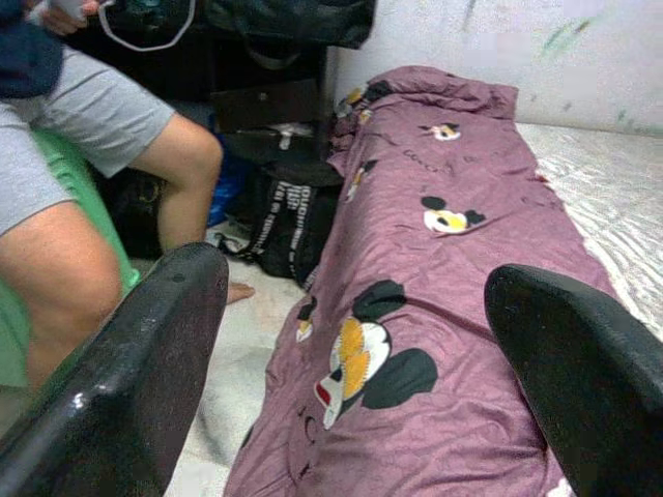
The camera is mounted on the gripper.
1. Please identify which of the surface at (346, 216) and the surface at (545, 250) is nearest the camera. Answer in a sentence.
That would be the surface at (545, 250).
2. Between the surface at (507, 403) and the surface at (47, 40), how much farther out is the latter (cm)? A rough figure will do. Tell me briefly.
Just about 25 cm.
3. So how far away from us is the surface at (334, 261) in this picture (cm)? A rough figure will do. Answer in a sentence.
I'd estimate 99 cm.
